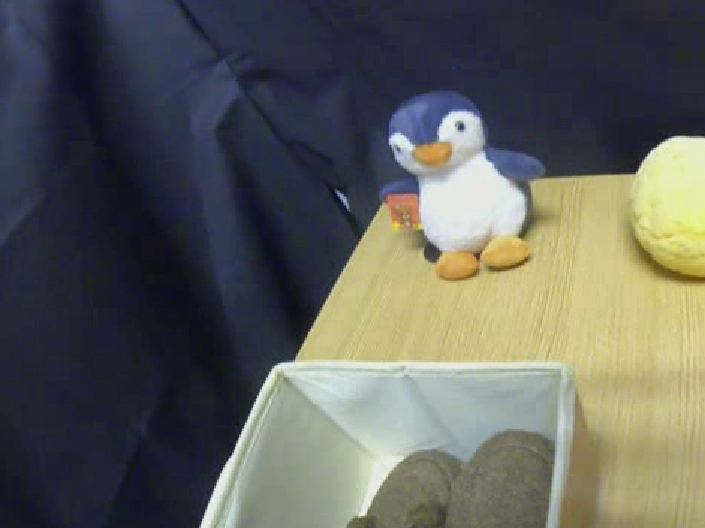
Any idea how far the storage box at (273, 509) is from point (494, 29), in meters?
0.688 m

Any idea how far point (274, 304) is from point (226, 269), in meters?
0.128 m

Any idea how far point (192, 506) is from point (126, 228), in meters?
0.565 m

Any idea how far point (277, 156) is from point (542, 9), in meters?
0.552 m

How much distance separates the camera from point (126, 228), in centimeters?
79.2 cm

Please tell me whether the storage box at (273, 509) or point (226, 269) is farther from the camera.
point (226, 269)

